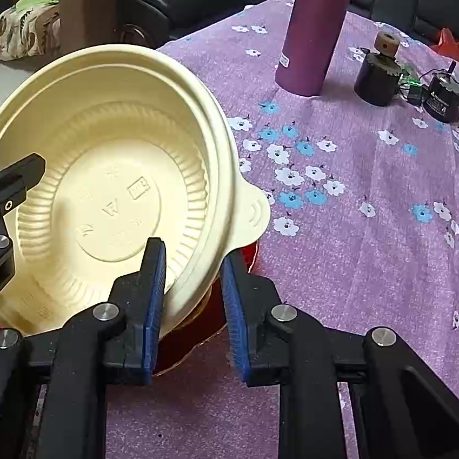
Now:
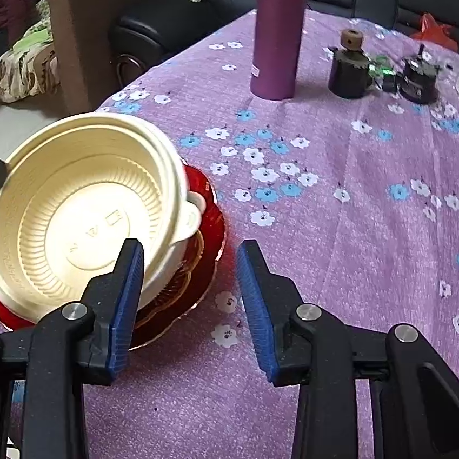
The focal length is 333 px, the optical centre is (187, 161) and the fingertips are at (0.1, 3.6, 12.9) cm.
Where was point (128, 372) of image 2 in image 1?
[134, 394]
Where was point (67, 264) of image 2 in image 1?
[80, 253]
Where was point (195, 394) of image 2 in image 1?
[204, 421]
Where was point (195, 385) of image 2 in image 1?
[205, 411]
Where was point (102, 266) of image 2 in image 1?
[125, 257]
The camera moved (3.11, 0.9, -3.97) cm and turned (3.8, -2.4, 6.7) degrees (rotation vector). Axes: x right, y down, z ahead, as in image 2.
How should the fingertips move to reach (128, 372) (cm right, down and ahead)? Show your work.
Match in image 1: (134, 394)
Lens distortion: too large to triangulate
Depth ≈ 20.1 cm
Right of the camera ≈ -4.3 cm
Down from the camera ≈ 15.1 cm
Offset = (right, down, depth) − fingertips = (-4.3, 15.1, 20.1) − (0.1, 3.6, 12.9) = (-4.4, 11.5, 7.2) cm
Is that point where the fingertips would close? no
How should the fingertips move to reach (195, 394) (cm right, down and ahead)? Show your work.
Match in image 1: (204, 421)
Lens distortion: too large to triangulate
Depth ≈ 18.7 cm
Right of the camera ≈ 0.5 cm
Down from the camera ≈ 16.0 cm
Offset = (right, down, depth) − fingertips = (0.5, 16.0, 18.7) − (0.1, 3.6, 12.9) = (0.4, 12.4, 5.8) cm
Is that point where the fingertips would close? no
